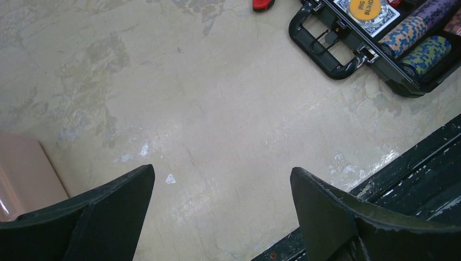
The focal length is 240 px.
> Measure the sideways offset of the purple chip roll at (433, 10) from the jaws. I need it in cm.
Approximately 31.1 centimeters right.
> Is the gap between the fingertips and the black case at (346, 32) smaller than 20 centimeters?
No.
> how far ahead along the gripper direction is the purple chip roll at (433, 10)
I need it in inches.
That'd be 11.5 inches.
